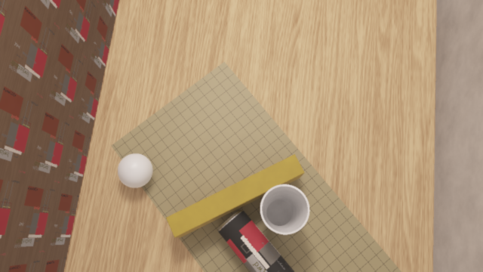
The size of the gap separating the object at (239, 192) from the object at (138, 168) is 0.070 m.
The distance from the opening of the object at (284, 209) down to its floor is 0.102 m.
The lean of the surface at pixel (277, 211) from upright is 90°.
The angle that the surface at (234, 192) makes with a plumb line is 90°.
